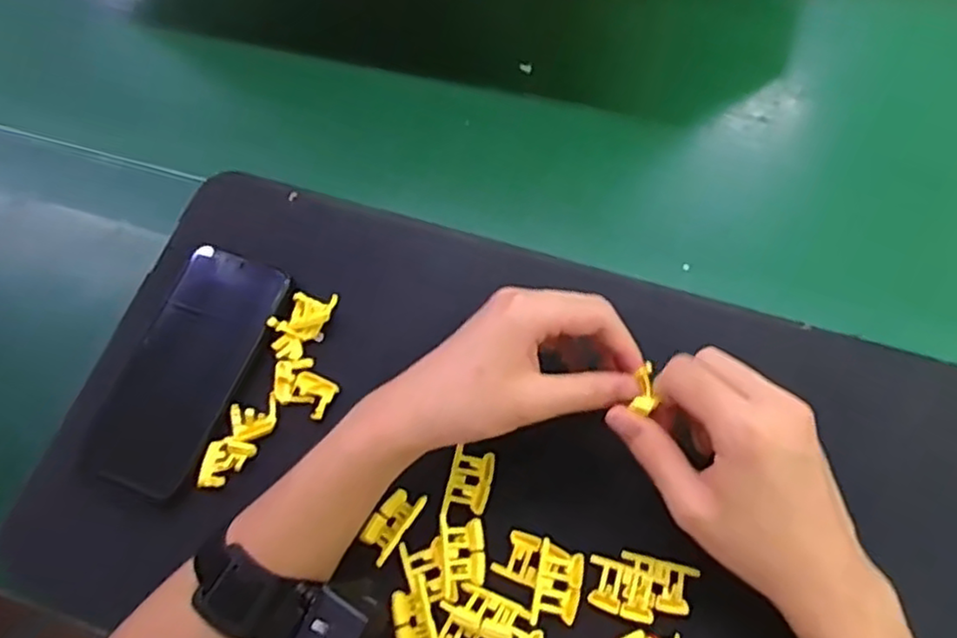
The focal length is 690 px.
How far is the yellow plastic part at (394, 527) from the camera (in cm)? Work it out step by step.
Edges: (424, 496), (375, 565)
Actual size across the view ≈ 5.0 cm
Size in the image = sqrt((424 - 375)^2 + (565 - 496)^2) = 85 px
Distance = focal length * actual size / size in the image = 690 * 5.0 / 85 = 40.6 cm
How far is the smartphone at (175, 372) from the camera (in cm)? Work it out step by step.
Edges: (244, 257), (123, 486)
Actual size across the view ≈ 16.8 cm
Size in the image = sqrt((244 - 123)^2 + (486 - 257)^2) = 259 px
Distance = focal length * actual size / size in the image = 690 * 16.8 / 259 = 44.8 cm
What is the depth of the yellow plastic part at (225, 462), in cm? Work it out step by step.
Edges: (240, 441), (197, 487)
Actual size across the view ≈ 4.0 cm
Size in the image = sqrt((240 - 197)^2 + (487 - 441)^2) = 63 px
Distance = focal length * actual size / size in the image = 690 * 4.0 / 63 = 43.8 cm
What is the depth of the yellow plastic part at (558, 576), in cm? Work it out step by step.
Edges: (543, 538), (570, 626)
Actual size across the view ≈ 5.2 cm
Size in the image = sqrt((570 - 543)^2 + (626 - 538)^2) = 92 px
Distance = focal length * actual size / size in the image = 690 * 5.2 / 92 = 39.0 cm
